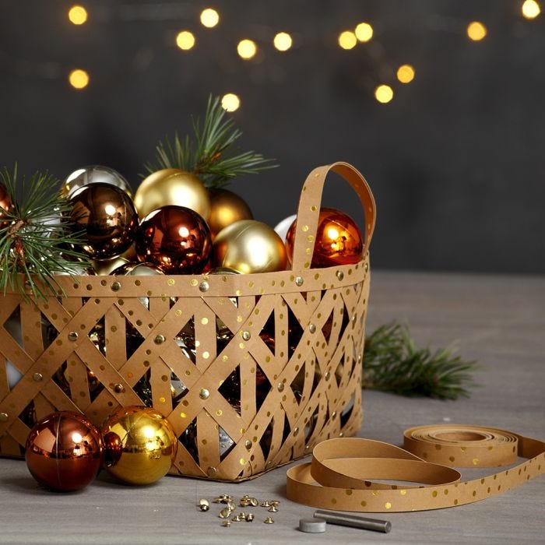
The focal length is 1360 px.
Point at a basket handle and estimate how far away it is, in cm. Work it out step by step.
Pixel: (314, 210)
Opposite edges: (292, 268), (356, 170)
Size in the image = √((356 - 292)² + (268 - 170)²) = 117 px
Actual size ≈ 9.4 cm
Distance from the camera = focal length × actual size / size in the image = 1360 × 9.4 / 117 = 109.3 cm
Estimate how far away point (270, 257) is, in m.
1.144
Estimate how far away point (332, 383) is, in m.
1.155
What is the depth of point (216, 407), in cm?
105.1
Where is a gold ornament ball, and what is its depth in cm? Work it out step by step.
Pixel: (138, 444)
Opposite edges: (129, 406), (148, 483)
Size in the image = √((148 - 129)² + (483 - 406)²) = 79 px
Actual size ≈ 6.0 cm
Distance from the camera = focal length × actual size / size in the image = 1360 × 6.0 / 79 = 103.3 cm
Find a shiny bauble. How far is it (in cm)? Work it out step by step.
Pixel: (64, 451)
Opposite edges: (61, 490), (67, 411)
Size in the image = √((67 - 61)² + (490 - 411)²) = 79 px
Actual size ≈ 5.9 cm
Distance from the camera = focal length × actual size / size in the image = 1360 × 5.9 / 79 = 101.6 cm
